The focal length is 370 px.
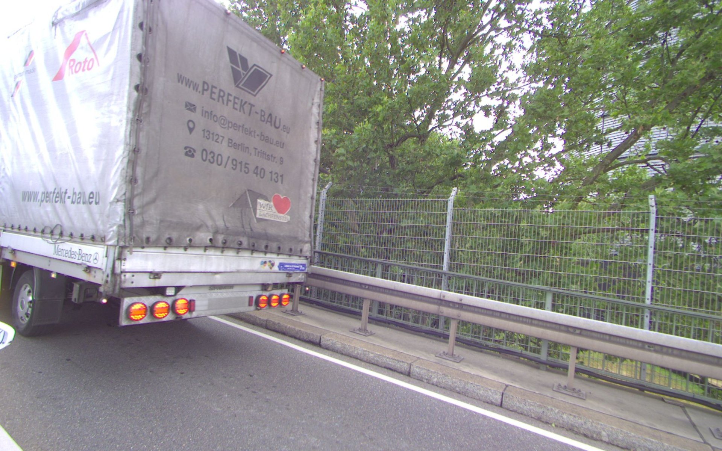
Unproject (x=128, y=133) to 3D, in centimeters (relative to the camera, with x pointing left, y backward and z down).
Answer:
(171, -271, -72)

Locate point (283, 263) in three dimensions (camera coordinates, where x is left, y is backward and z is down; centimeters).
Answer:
(87, -406, 29)

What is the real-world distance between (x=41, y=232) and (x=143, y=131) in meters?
1.59

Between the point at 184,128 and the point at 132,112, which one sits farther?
the point at 184,128

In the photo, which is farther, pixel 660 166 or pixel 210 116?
pixel 660 166

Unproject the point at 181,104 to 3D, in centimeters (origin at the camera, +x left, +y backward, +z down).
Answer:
(149, -306, -104)

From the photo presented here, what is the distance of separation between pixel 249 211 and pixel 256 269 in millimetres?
577

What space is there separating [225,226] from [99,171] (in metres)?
1.03

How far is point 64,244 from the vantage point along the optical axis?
3121 mm

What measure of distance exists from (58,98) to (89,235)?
1453 mm

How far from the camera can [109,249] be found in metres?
2.77

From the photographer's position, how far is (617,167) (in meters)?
7.43

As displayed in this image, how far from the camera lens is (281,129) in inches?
161

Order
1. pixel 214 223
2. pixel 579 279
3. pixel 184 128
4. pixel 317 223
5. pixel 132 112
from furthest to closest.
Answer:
1. pixel 579 279
2. pixel 317 223
3. pixel 214 223
4. pixel 184 128
5. pixel 132 112

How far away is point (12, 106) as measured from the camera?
392cm

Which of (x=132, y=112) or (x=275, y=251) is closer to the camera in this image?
(x=132, y=112)

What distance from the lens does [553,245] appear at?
5.86 meters

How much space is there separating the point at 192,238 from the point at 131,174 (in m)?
0.65

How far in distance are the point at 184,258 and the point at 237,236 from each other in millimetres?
577

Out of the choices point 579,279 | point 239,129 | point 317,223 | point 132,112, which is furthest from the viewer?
point 579,279

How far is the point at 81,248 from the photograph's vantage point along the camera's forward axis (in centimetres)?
296

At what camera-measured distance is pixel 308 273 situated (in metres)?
4.46

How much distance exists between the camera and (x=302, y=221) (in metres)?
4.38
